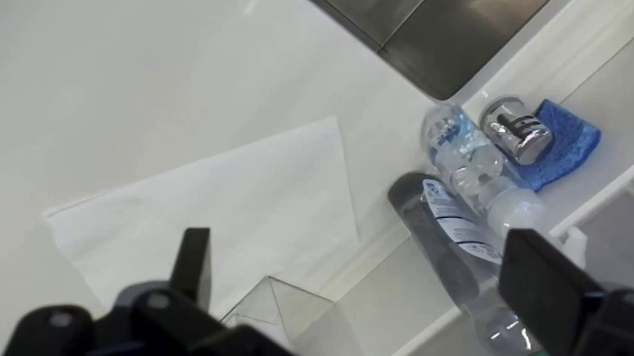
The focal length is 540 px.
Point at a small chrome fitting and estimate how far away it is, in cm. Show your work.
Position in the image: (516, 130)
Endpoints: (489, 104), (541, 155)
Span in pixels = sqrt((541 - 489)**2 + (155 - 104)**2) = 73 px
Real span ~ 6.6 cm
Depth = focal length * real span / span in pixels = 540 * 6.6 / 73 = 48.8 cm
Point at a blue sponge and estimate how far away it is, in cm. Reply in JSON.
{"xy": [575, 137], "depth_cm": 49.0}
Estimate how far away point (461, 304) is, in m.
0.483
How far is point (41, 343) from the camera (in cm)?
9.9
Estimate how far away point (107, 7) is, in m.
0.383
